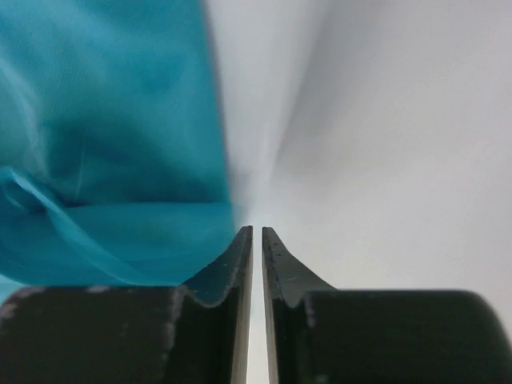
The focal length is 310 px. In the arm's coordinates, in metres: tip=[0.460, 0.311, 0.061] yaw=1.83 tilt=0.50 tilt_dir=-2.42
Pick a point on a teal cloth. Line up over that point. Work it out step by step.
Teal cloth: pixel (114, 194)
Going straight down, the gripper lands at: (276, 190)
Error right in the picture ≈ -0.096 m
Error up in the picture ≈ -0.003 m
Picture right, in the arm's axes = (cos(yaw), sin(yaw)) = (cos(1.83), sin(1.83)) = (-0.256, 0.967)
Picture up, in the arm's axes = (-sin(yaw), cos(yaw)) = (-0.967, -0.256)
Move = error right * picture right + error up * picture up = -0.096 * (-0.256, 0.967) + (-0.003) * (-0.967, -0.256) = (0.027, -0.092) m
Target = tip + move = (0.460, 0.311) + (0.027, -0.092) = (0.487, 0.219) m
Distance to move = sqrt(0.027^2 + (-0.092)^2) = 0.096 m
Lined up already (within 0.02 m)? 0.096 >= 0.02, so no
